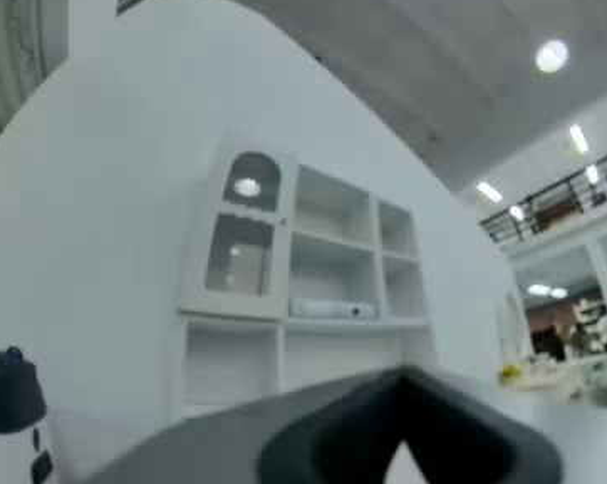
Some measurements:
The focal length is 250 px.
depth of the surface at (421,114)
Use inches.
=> Looks like 193.7 inches.
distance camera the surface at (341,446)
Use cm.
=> Depth: 6.4 centimetres.
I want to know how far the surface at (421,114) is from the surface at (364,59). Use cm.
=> Roughly 180.9 centimetres.
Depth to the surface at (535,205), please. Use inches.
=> 146.3 inches, roughly.
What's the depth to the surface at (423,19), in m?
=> Estimated at 3.288 metres.
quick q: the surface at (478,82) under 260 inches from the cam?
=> Yes.
